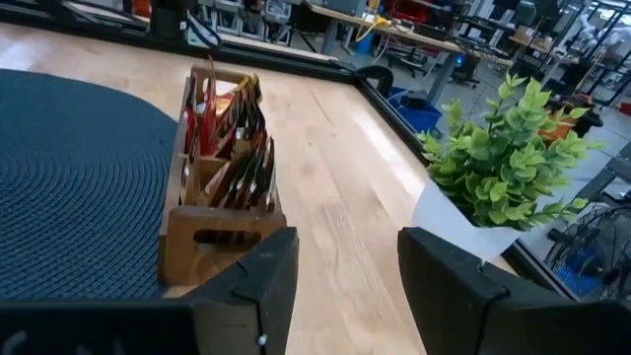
Query: I need to center on the plant. Shift left or right?
Result: right
Query: if the hand moves 20 centimetres straight ahead, does it still fall short of the plant
Result: no
